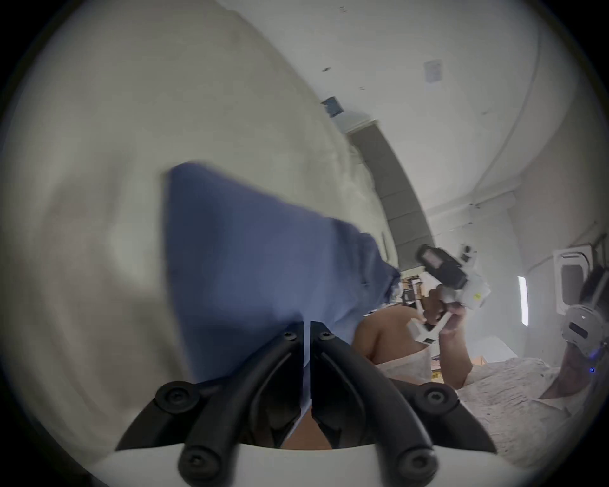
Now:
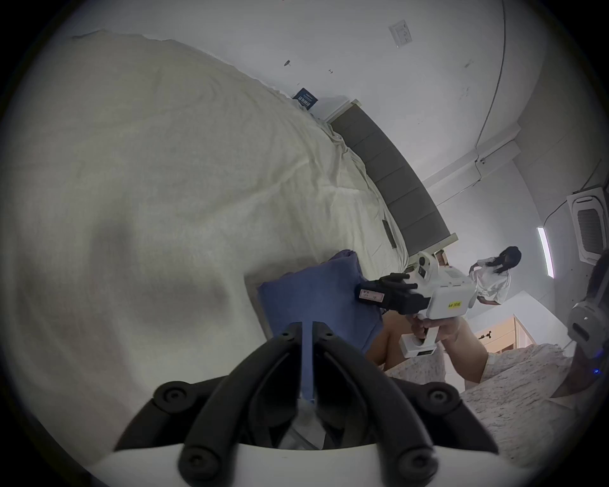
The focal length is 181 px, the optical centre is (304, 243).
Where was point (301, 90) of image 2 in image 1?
[330, 98]
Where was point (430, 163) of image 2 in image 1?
[428, 196]
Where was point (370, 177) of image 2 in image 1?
[376, 192]
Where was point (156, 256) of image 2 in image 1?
[240, 154]
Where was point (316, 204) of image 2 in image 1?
[341, 192]
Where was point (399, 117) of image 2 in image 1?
[410, 146]
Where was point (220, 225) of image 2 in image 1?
[287, 165]
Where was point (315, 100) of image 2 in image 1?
[340, 110]
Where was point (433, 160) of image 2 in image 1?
[431, 195]
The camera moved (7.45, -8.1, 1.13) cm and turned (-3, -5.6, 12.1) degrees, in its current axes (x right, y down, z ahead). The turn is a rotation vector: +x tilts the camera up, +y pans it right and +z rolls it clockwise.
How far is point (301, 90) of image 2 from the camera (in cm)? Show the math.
In image 1: (330, 98)
Lens distortion: too large to triangulate
Depth: about 90.1 cm
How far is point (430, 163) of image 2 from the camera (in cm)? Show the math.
In image 1: (428, 196)
Lens distortion: too large to triangulate
Depth: about 273.6 cm
